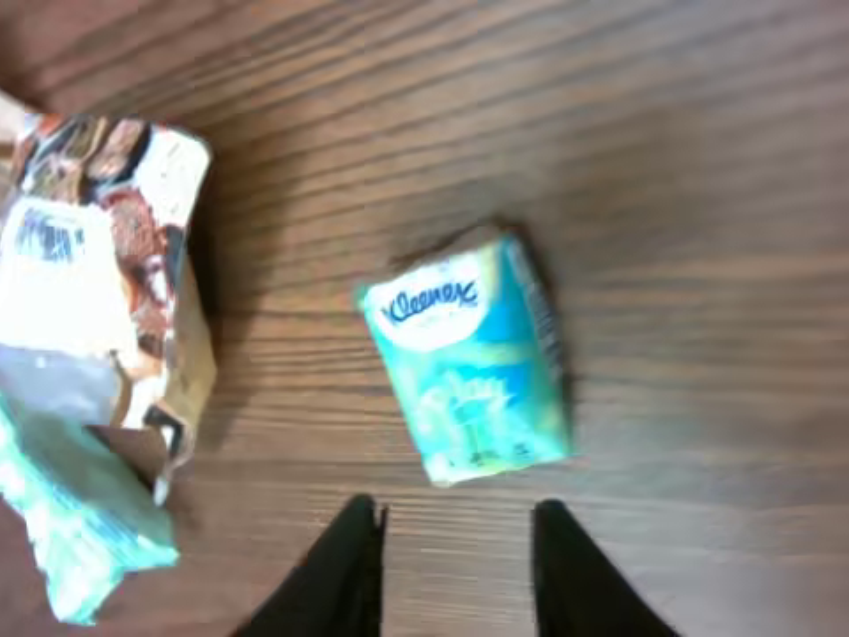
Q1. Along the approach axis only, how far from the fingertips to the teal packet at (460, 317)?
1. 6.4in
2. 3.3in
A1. 2

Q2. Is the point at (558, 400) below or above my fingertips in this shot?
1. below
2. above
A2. 2

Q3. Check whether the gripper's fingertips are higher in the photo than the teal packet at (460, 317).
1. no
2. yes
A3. 1

